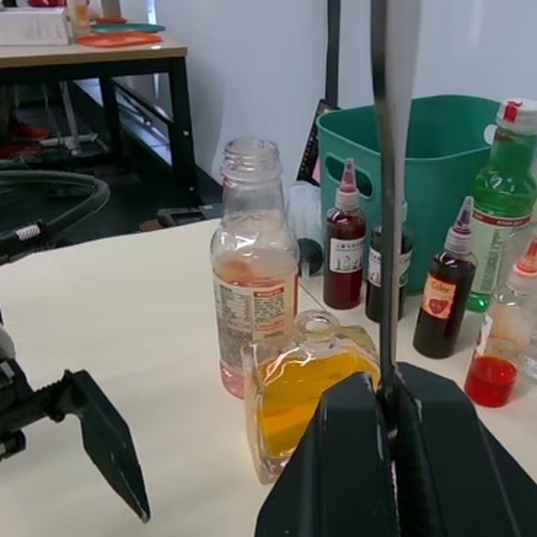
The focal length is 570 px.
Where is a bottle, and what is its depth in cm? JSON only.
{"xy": [254, 247], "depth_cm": 39.5}
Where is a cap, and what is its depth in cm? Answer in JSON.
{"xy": [521, 116], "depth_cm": 47.7}
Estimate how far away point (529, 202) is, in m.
0.507
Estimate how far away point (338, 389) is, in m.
0.081
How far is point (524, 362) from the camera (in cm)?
47.2
